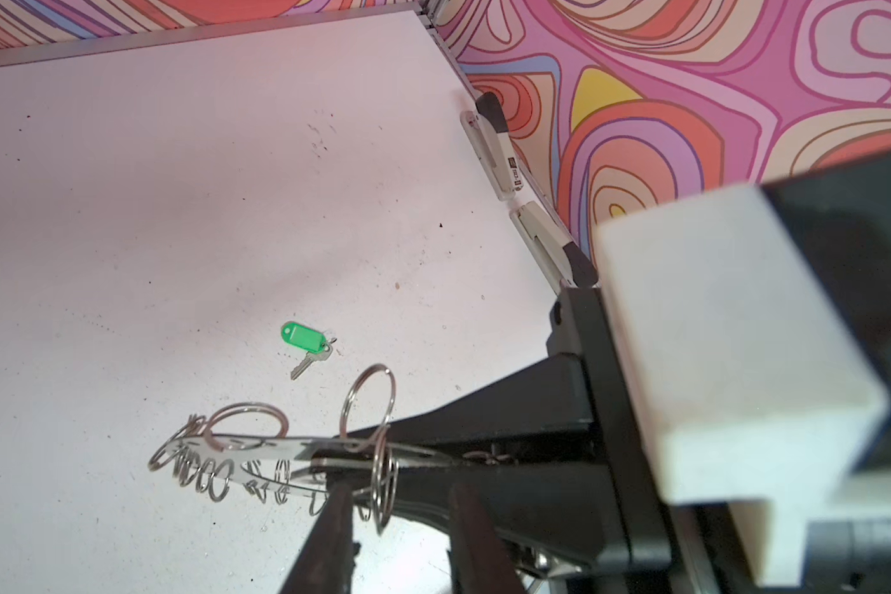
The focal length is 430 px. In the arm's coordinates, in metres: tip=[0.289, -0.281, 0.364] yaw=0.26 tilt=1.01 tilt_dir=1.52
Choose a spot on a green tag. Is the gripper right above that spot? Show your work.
Green tag: at (299, 336)
Where the gripper would land: (230, 503)
Gap right in the picture ≈ 0.044 m
Gap up in the picture ≈ 0.149 m
Picture right, in the arm's axes = (cos(yaw), sin(yaw)) = (cos(0.26), sin(0.26)) = (0.966, 0.257)
Picture up, in the arm's axes = (-sin(yaw), cos(yaw)) = (-0.257, 0.966)
Move = gap right × picture right + gap up × picture up = 0.044 × (0.966, 0.257) + 0.149 × (-0.257, 0.966) = (0.004, 0.155) m
Goal = tip + move = (0.289, -0.281) + (0.004, 0.155) = (0.293, -0.126) m
Length of the move = √(0.004² + 0.155²) = 0.155 m
Lined up (within 0.02 m)? 0.155 ≥ 0.02, so no
